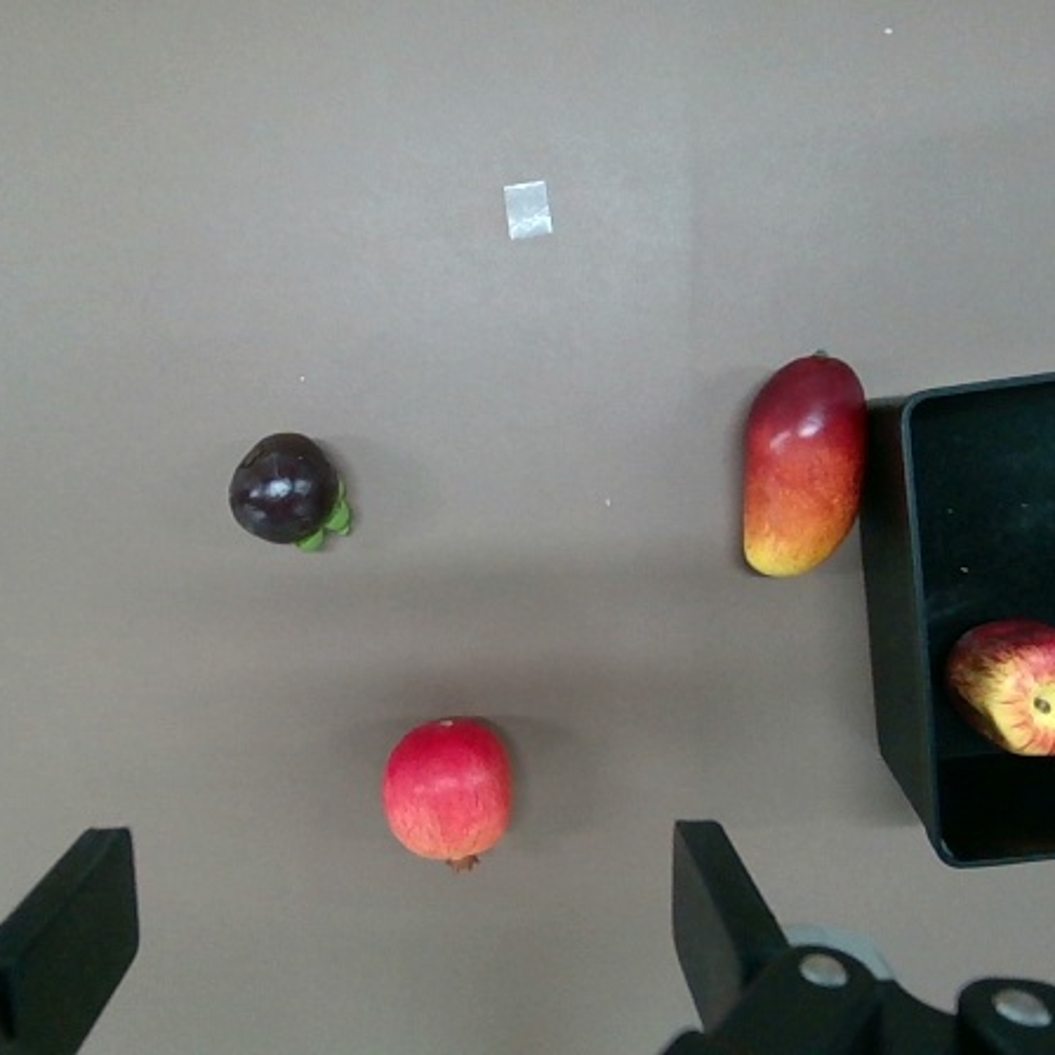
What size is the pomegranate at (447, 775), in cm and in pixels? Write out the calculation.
Real size ≈ 7.7 cm
Edge pixels: (447, 721), (447, 863)
Size in pixels = 863 - 721 = 142 px
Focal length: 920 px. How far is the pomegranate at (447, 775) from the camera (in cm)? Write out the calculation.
Depth = focal length * real size / size in pixels = 920 * 7.7 / 142 = 49.9 cm
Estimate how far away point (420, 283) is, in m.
0.527
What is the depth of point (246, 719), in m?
0.574
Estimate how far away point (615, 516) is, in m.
0.538
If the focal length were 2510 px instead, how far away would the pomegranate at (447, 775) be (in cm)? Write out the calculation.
Depth = focal length * real size / size in pixels = 2510 * 7.7 / 142 = 136.1 cm
